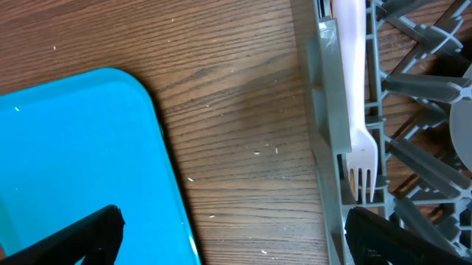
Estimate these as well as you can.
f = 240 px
How close are the fingertips to the white fork at pixel (366, 151), distance-wise?
Answer: 13.3 cm
